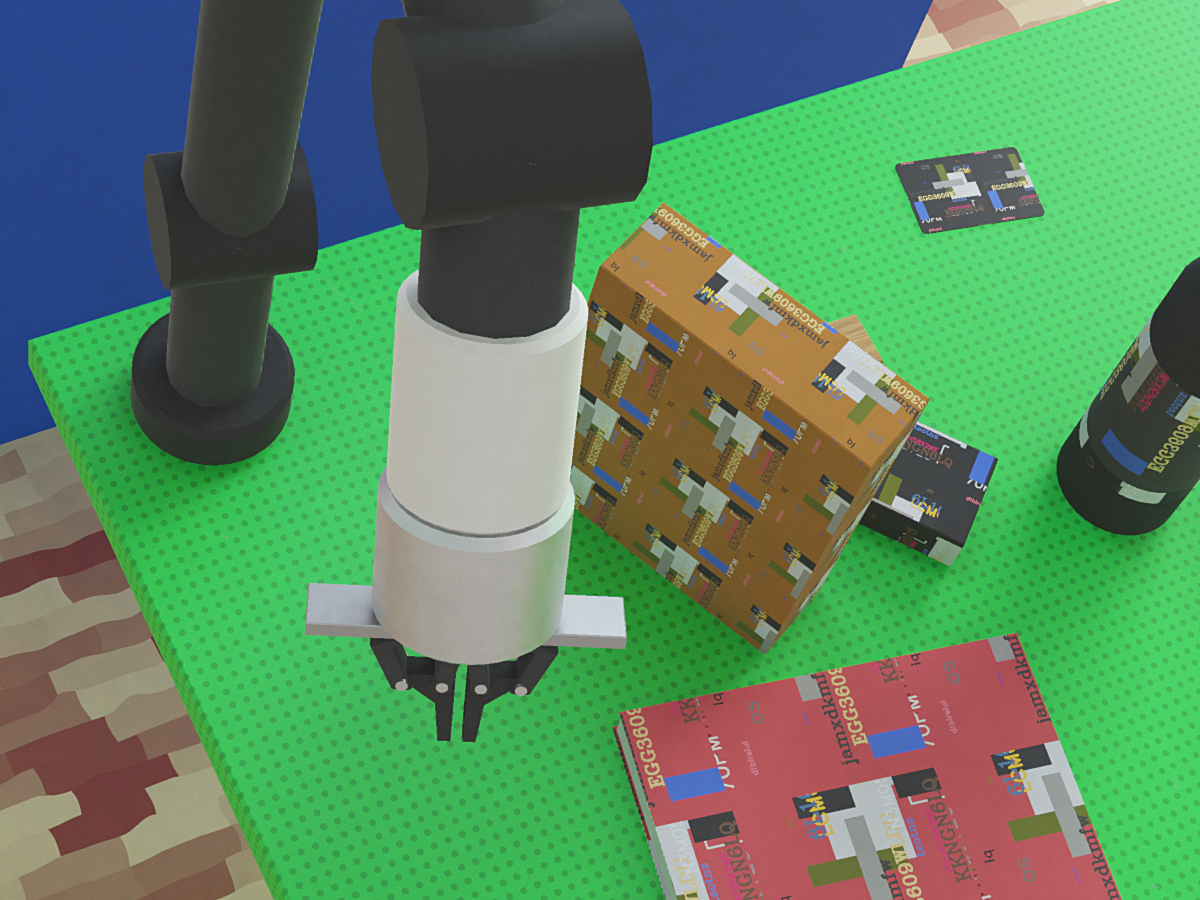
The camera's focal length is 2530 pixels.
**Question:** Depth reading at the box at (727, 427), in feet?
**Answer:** 4.2 feet

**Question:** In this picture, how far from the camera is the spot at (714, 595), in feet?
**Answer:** 4.6 feet

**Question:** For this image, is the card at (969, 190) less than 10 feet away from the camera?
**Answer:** Yes

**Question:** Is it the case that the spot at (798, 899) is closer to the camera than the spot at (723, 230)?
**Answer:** Yes

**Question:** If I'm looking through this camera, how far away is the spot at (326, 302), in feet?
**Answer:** 4.8 feet

